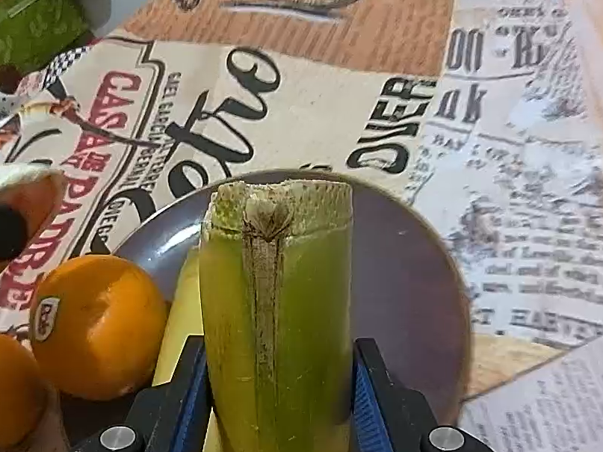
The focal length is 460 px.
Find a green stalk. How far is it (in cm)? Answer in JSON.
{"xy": [275, 261], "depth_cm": 8.7}
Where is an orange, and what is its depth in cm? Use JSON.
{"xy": [96, 316], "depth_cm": 17.7}
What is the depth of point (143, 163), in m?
0.34
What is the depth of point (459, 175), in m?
0.27
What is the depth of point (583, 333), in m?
0.17
